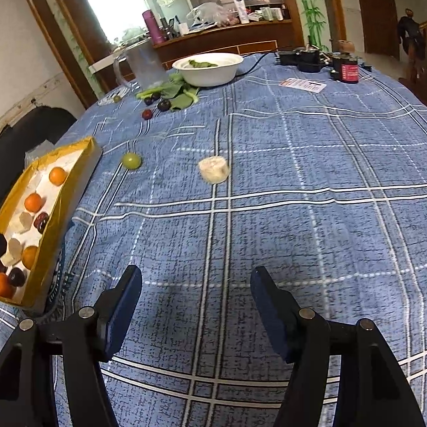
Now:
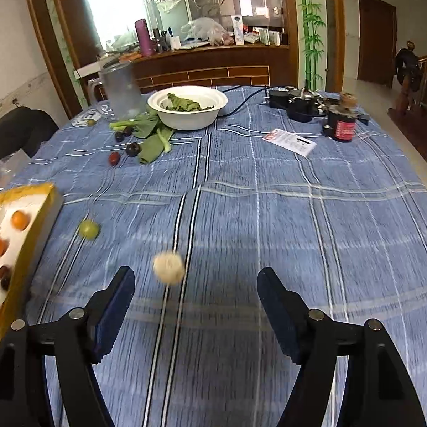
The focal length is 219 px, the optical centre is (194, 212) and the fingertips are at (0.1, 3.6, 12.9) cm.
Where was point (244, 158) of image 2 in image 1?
[266, 97]
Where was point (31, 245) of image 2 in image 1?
[71, 187]
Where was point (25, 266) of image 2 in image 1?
[65, 206]
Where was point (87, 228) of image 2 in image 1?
[130, 158]
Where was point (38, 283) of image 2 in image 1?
[80, 213]
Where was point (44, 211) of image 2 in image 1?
[84, 158]
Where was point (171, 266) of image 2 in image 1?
[216, 163]
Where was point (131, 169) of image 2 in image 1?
[166, 116]
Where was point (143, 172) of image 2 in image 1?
[177, 116]
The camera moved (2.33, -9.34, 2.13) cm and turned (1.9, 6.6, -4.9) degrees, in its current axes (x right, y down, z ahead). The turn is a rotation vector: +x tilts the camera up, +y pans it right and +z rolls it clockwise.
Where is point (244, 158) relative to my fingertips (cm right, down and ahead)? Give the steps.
In image 1: (266, 97)
Lens distortion: too large to triangulate
Depth ≈ 31.6 cm
Right of the camera ≈ 7.5 cm
Down from the camera ≈ -8.1 cm
Offset = (right, down, depth) − fingertips = (7.5, -8.1, 31.6) − (0.1, 3.6, 12.9) = (7.4, -11.7, 18.7) cm
Would closing now pinch that exact spot? no
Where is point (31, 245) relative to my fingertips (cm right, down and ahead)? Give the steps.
In image 1: (71, 187)
Lens distortion: too large to triangulate
Depth ≈ 23.0 cm
Right of the camera ≈ -21.8 cm
Down from the camera ≈ 4.5 cm
Offset = (right, down, depth) − fingertips = (-21.8, 4.5, 23.0) − (0.1, 3.6, 12.9) = (-21.9, 0.9, 10.1) cm
Would closing now pinch that exact spot? no
